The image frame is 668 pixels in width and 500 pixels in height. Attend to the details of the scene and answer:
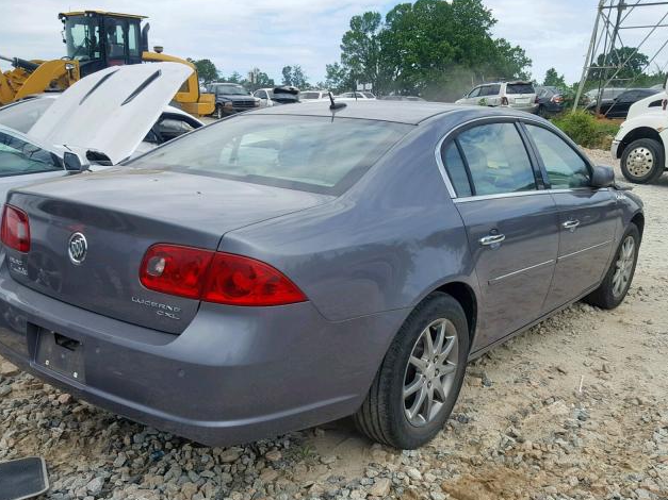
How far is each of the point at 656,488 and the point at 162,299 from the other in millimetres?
2167

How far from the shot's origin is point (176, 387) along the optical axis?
217 cm

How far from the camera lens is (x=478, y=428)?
318 centimetres

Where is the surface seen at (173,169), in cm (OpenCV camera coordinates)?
(-77, -38, 314)

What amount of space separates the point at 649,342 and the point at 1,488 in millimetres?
3953

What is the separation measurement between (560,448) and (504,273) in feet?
2.81

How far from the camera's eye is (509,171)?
359 centimetres

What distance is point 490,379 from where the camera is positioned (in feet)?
12.3

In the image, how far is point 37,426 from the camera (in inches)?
118

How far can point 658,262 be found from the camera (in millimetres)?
6700

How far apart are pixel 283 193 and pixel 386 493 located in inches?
49.9

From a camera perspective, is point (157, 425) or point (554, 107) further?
point (554, 107)

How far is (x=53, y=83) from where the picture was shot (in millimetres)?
13565

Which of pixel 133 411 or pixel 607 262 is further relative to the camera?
pixel 607 262

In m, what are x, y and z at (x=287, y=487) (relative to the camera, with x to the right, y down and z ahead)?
(-0.19, 0.95, 2.61)

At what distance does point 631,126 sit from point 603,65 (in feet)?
33.2

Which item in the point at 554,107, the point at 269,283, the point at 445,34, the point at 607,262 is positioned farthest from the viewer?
the point at 445,34

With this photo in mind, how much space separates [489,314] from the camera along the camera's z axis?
326 centimetres

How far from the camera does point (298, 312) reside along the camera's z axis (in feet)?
7.28

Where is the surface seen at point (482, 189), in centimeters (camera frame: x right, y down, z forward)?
(74, -30, 327)

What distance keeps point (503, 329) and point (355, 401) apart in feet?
4.14

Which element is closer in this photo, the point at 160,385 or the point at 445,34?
the point at 160,385

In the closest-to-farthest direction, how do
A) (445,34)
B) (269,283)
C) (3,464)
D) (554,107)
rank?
(269,283)
(3,464)
(554,107)
(445,34)
